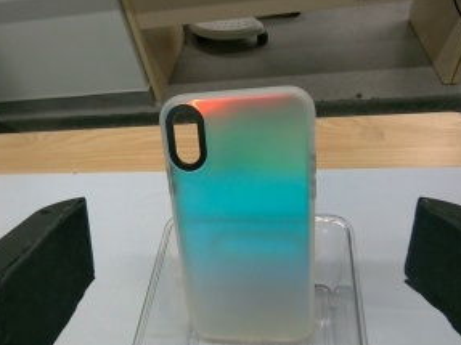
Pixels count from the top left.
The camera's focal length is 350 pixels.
1. Can you estimate how wide the phone case actually is?
1. 4.6 centimetres
2. 2.9 centimetres
3. 7.2 centimetres
3.
2. Quick one: depth of the phone case?
1. 49.4 centimetres
2. 29.4 centimetres
3. 17.5 centimetres
4. 10.4 centimetres
3.
